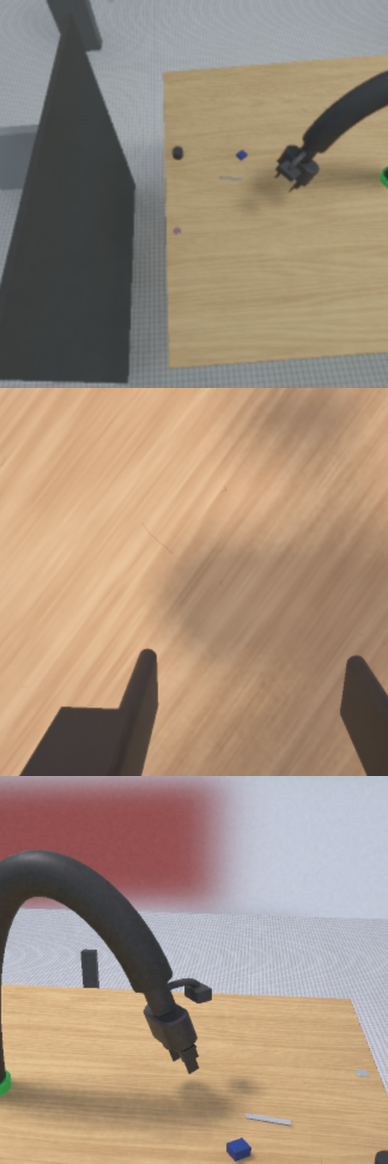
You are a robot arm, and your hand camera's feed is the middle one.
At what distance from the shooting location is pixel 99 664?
6.87 inches

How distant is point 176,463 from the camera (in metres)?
0.170

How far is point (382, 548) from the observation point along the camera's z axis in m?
0.175

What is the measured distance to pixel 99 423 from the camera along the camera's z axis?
0.167 meters

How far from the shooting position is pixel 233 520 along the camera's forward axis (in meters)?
0.172

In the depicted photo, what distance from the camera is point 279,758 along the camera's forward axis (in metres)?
0.180
